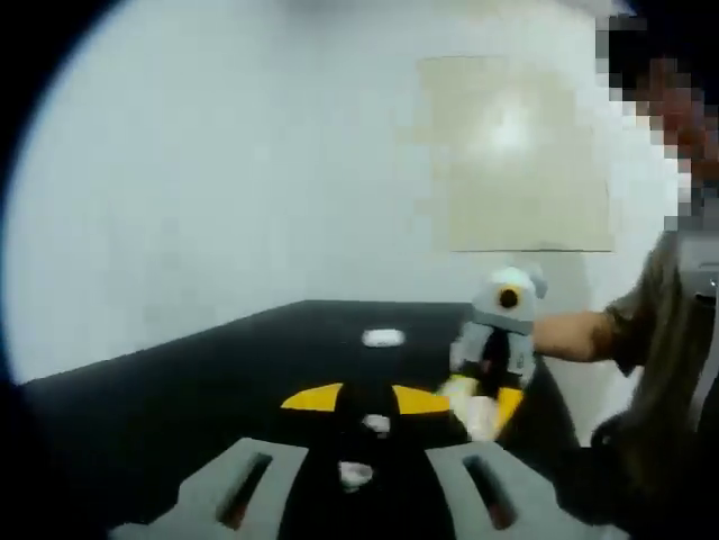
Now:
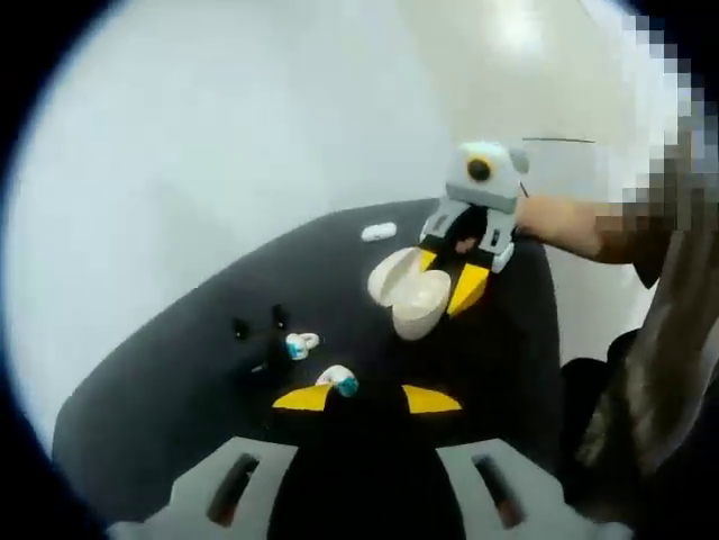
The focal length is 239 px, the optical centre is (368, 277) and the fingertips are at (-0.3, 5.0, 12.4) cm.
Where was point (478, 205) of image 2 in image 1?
[501, 329]
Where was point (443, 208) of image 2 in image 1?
[470, 332]
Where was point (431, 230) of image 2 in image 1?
[464, 354]
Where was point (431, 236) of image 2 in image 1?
[467, 361]
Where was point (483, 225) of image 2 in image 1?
[507, 348]
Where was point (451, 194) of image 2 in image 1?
[478, 319]
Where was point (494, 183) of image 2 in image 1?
[519, 310]
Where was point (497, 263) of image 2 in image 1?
[522, 383]
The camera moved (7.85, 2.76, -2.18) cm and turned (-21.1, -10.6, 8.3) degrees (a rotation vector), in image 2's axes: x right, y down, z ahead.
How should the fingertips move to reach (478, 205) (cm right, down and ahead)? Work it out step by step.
Same point in image 1: (501, 329)
Lens distortion: too large to triangulate
Depth ≈ 22.5 cm
Right of the camera ≈ 11.6 cm
Down from the camera ≈ -7.6 cm
From the fingertips = (right, down, depth) - fingertips = (11.6, -7.6, 22.5) - (-0.3, 5.0, 12.4) = (11.9, -12.6, 10.1) cm
Between the fingers? no
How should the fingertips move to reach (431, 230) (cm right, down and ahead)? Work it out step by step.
Same point in image 1: (464, 354)
Lens distortion: too large to triangulate
Depth ≈ 22.5 cm
Right of the camera ≈ 6.2 cm
Down from the camera ≈ -4.6 cm
From the fingertips = (right, down, depth) - fingertips = (6.2, -4.6, 22.5) - (-0.3, 5.0, 12.4) = (6.5, -9.6, 10.1) cm
Between the fingers? no
